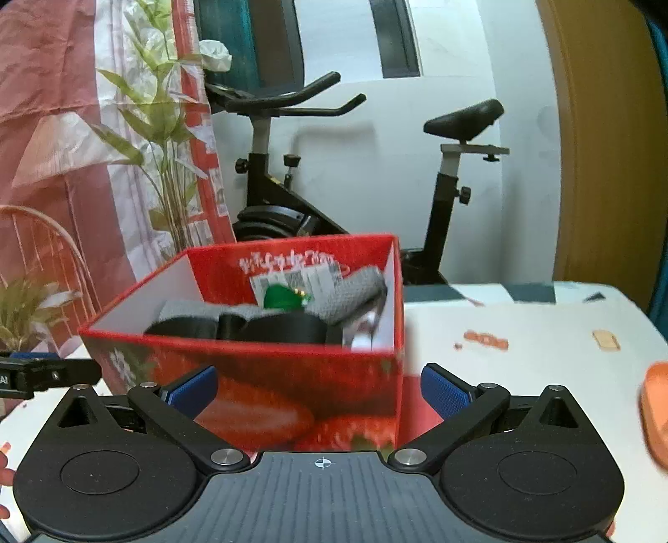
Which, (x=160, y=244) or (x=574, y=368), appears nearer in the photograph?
(x=574, y=368)

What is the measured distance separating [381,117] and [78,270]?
1.075m

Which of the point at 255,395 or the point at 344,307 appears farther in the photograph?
the point at 344,307

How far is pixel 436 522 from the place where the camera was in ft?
0.124

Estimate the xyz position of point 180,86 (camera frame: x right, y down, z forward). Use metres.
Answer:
(-0.373, -0.555, 0.645)

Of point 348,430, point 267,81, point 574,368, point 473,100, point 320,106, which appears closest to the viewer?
point 348,430

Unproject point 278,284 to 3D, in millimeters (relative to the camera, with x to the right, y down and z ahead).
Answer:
(-52, -10, 394)

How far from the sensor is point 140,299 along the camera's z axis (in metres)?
0.342

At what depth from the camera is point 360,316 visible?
29.1cm

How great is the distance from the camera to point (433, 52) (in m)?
0.833

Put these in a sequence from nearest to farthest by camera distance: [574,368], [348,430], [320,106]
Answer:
[348,430] → [574,368] → [320,106]

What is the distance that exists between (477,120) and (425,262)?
17.97 inches

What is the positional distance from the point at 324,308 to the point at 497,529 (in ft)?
0.866

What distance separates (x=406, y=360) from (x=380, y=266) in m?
0.120

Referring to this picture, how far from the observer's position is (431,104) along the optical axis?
36.91 inches

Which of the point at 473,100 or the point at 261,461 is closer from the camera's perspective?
the point at 261,461

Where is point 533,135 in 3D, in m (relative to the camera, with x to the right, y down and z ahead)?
(0.568, -0.414, 0.603)

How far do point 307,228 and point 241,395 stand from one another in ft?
2.645

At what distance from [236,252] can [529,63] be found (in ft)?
2.734

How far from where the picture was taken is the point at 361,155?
1100mm

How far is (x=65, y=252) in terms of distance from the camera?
1.399 ft

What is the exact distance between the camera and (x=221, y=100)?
784mm

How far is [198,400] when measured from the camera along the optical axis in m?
0.108
